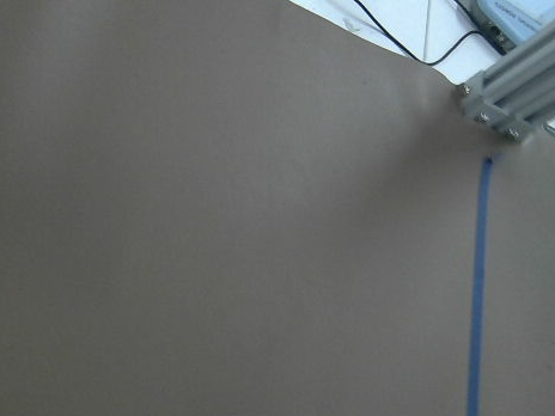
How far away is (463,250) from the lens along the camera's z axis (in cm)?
41.5

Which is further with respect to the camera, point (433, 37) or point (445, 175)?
point (433, 37)

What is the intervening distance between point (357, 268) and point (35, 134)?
0.690 ft

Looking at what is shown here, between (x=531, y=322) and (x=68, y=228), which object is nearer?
(x=68, y=228)

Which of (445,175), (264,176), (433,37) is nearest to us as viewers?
(264,176)

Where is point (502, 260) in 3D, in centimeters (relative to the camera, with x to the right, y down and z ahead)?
(17.3, 4.0, 43.0)

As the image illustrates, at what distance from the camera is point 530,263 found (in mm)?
442

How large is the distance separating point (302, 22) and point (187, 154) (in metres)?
0.152

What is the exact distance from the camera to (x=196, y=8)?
38.2 centimetres

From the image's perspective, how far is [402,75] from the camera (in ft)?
1.476

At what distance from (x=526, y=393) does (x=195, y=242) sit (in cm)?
26.3

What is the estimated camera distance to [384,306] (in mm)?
366

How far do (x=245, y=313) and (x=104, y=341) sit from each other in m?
0.081

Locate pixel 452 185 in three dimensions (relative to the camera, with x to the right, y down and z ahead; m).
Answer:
(0.135, -0.017, 0.433)

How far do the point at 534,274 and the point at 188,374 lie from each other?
292mm

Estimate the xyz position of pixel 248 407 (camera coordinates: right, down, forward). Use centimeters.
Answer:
(-1.6, 11.0, 30.1)

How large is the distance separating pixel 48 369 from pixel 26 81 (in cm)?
15.8

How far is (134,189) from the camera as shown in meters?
0.317

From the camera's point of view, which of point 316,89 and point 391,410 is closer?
point 391,410

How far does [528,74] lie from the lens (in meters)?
0.412

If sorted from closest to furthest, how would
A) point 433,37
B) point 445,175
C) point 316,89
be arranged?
point 316,89 < point 445,175 < point 433,37

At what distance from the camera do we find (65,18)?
0.335 meters

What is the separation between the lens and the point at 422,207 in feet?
1.351
